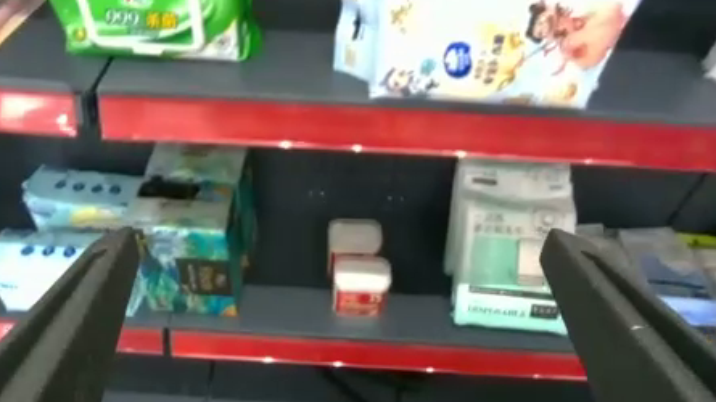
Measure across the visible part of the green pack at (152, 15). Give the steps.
Physical size ≈ 18.2 cm
Edge pixels: (58, 15), (250, 15)
Size in pixels = 250 − 58 = 192 px
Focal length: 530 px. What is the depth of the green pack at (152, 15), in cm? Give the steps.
Distance = focal length × physical size ÷ size in pixels = 530 × 18.2 ÷ 192 = 50.2 cm
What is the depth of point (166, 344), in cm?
77.7
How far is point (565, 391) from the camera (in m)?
1.143
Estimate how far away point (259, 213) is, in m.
0.911
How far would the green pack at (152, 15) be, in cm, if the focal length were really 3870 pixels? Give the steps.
Distance = focal length × physical size ÷ size in pixels = 3870 × 18.2 ÷ 192 = 366.8 cm
